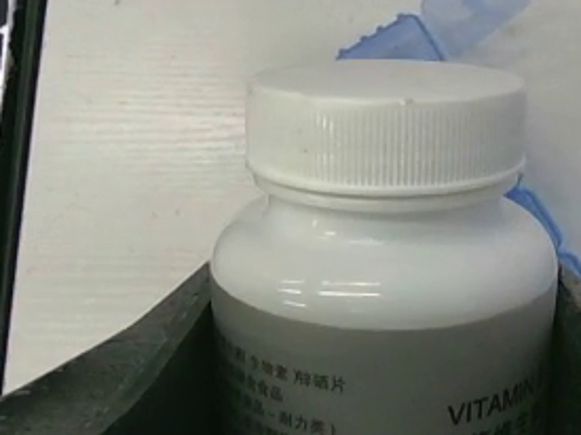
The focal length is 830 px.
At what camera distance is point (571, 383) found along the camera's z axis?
110 millimetres

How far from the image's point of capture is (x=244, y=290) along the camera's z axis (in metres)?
0.108

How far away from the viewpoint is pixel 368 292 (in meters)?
0.099

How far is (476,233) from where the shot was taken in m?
0.103

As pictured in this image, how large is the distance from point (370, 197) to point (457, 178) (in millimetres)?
11

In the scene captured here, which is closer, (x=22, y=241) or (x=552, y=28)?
(x=552, y=28)

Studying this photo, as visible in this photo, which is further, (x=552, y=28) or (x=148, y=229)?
(x=148, y=229)

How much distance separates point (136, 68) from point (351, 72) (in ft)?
0.885

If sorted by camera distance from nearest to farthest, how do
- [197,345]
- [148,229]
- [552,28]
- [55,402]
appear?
1. [55,402]
2. [197,345]
3. [552,28]
4. [148,229]

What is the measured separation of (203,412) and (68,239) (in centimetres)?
26.2

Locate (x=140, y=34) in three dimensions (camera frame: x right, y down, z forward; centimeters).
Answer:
(-6.5, -8.1, 37.1)

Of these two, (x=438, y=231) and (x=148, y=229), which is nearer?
(x=438, y=231)

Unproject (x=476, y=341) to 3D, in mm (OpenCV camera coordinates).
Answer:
(23, 15, 100)

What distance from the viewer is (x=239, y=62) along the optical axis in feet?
1.182

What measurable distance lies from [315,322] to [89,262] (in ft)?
0.898

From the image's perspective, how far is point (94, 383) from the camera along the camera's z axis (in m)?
0.094

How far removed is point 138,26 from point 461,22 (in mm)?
145

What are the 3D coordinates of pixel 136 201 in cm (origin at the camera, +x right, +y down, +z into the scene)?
(-6.4, -0.7, 36.0)

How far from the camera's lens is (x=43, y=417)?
84 mm

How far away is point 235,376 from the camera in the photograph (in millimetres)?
113

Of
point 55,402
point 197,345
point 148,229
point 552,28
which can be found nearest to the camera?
point 55,402

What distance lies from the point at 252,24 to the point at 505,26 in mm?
110

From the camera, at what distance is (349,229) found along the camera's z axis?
10.2cm
